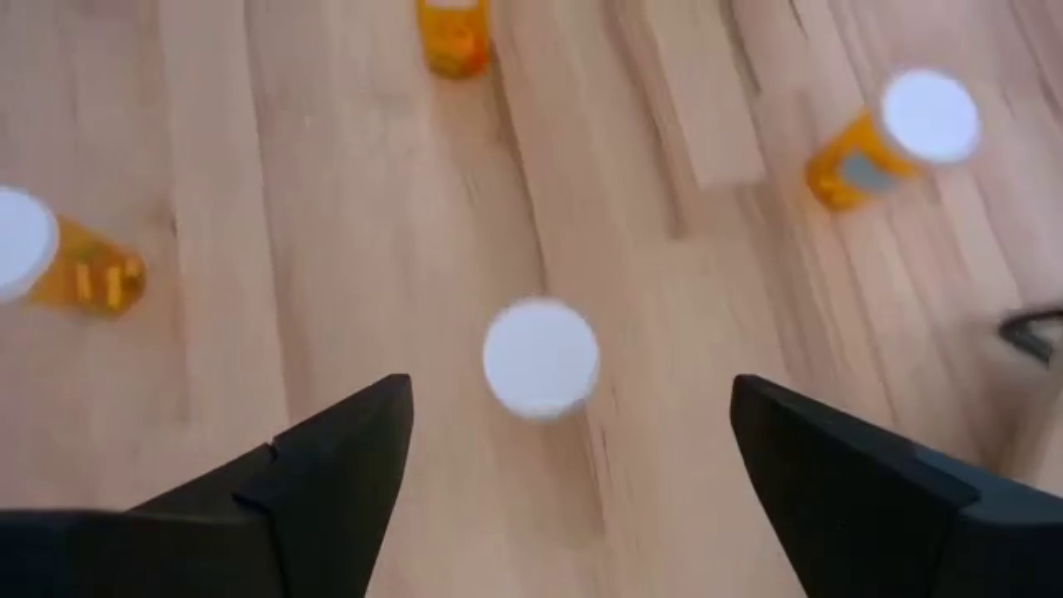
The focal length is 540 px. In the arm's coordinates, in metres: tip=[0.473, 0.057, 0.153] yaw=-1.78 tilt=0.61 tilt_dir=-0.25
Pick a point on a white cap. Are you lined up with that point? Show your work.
White cap: at (540, 346)
Spot straight below the gripper: (547, 414)
Error right in the picture: about -0.002 m
Error up in the picture: about 0.025 m
Picture right, in the arm's axes = (cos(yaw), sin(yaw)) = (cos(-1.78), sin(-1.78)) = (-0.208, -0.978)
Picture up, in the arm's axes = (-sin(yaw), cos(yaw)) = (0.978, -0.208)
Move = error right * picture right + error up * picture up = -0.002 * (-0.208, -0.978) + 0.025 * (0.978, -0.208) = (0.025, -0.003) m
Target = tip + move = (0.473, 0.057) + (0.025, -0.003) = (0.498, 0.054) m
Distance to move = sqrt(0.025^2 + (-0.003)^2) = 0.025 m
Lined up (within 0.02 m)? 0.025 >= 0.02, so no
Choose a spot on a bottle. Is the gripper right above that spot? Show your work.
Bottle: at (914, 133)
Spot straight below the gripper: (547, 414)
Error right in the picture: about 0.164 m
Error up in the picture: about 0.123 m
Picture right, in the arm's axes = (cos(yaw), sin(yaw)) = (cos(-1.78), sin(-1.78)) = (-0.208, -0.978)
Picture up, in the arm's axes = (-sin(yaw), cos(yaw)) = (0.978, -0.208)
Move = error right * picture right + error up * picture up = 0.164 * (-0.208, -0.978) + 0.123 * (0.978, -0.208) = (0.086, -0.186) m
Target = tip + move = (0.473, 0.057) + (0.086, -0.186) = (0.559, -0.129) m
Distance to move = sqrt(0.086^2 + (-0.186)^2) = 0.205 m
Lined up (within 0.02 m)? 0.205 >= 0.02, so no
